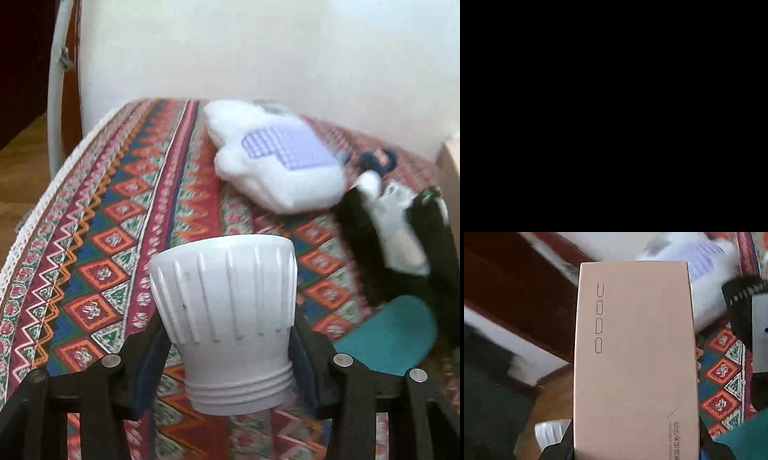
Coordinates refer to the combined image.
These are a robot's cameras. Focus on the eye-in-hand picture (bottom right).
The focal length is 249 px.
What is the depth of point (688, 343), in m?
0.102
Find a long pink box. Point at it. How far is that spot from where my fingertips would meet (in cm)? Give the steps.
Where the fingertips would meet: at (640, 427), depth ≈ 12.9 cm
Long pink box: at (634, 385), depth ≈ 9.9 cm
Forward = object depth − fingertip depth = 9.9 − 12.9 = -3.0 cm
Right of the fingertips ≈ -0.2 cm
Down from the fingertips ≈ -2.6 cm
Distance = √(forward² + right² + down²) = √((-3.0)² + (-0.2)² + (-2.6)²) = 4.0 cm
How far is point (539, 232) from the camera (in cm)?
73.1
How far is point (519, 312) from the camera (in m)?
1.361
